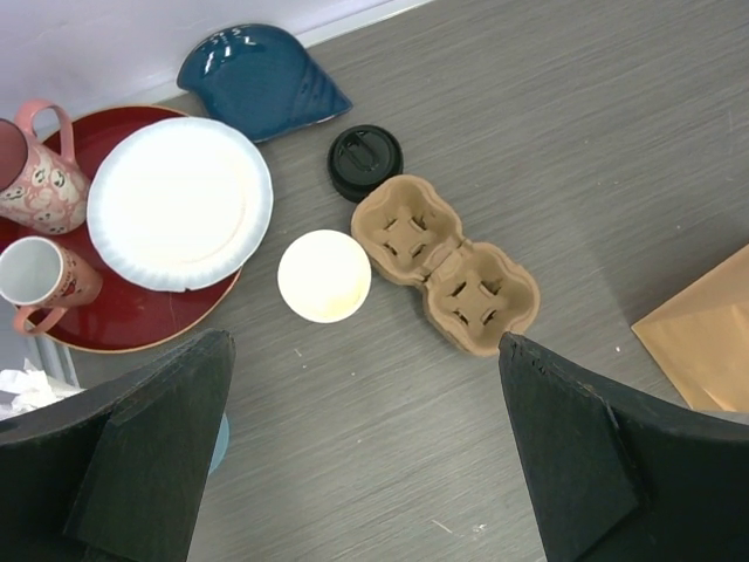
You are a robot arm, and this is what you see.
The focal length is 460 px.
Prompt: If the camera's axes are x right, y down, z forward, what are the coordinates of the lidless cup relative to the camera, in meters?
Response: [-0.049, -0.007, 0.437]

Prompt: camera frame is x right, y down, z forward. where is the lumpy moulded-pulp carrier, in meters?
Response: [0.072, -0.019, 0.476]

